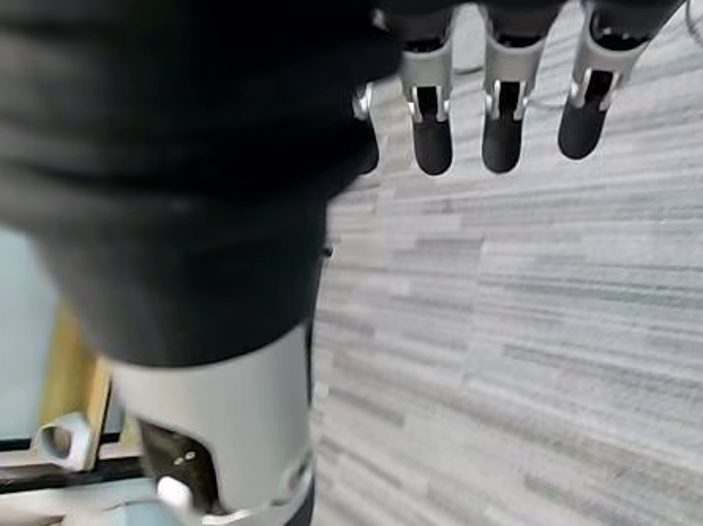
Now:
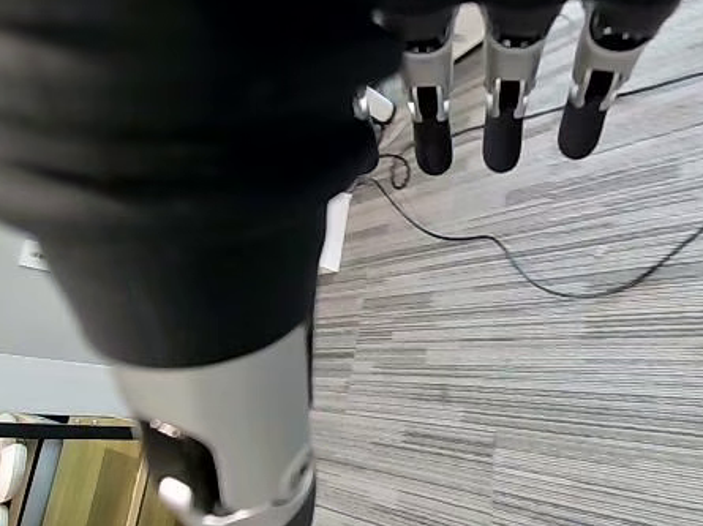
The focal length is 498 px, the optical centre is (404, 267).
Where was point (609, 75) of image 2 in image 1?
on the gripper
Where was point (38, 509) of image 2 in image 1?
hidden
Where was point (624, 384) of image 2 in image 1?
[587, 179]
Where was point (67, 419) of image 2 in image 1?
hidden
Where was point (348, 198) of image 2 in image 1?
hidden
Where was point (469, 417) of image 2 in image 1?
[466, 222]
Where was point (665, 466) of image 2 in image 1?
[608, 239]
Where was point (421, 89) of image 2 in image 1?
on the gripper
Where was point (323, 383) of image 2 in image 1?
[354, 210]
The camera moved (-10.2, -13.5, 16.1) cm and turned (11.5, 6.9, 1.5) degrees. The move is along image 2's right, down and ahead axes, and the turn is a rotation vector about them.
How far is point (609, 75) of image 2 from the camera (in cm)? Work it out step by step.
Same point in image 1: it moves with the camera, so can't triangulate
Depth ≈ 12.6 cm
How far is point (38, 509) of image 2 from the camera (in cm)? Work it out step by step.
Same point in image 1: hidden, so can't triangulate
Depth ≈ 82.1 cm
